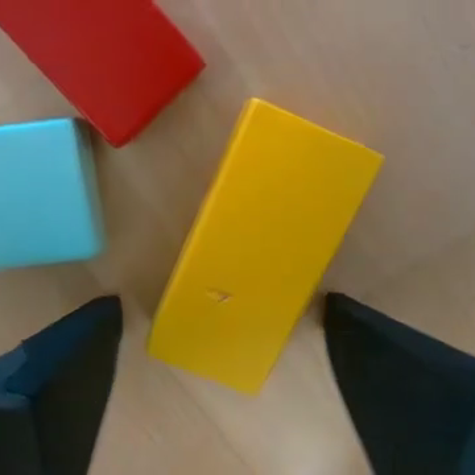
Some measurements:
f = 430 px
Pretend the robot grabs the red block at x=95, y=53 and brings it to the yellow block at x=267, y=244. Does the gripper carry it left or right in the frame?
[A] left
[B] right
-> [B] right
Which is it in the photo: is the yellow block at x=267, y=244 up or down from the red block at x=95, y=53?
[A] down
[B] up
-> [A] down
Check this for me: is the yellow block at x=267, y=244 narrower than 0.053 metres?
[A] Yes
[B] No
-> [A] Yes
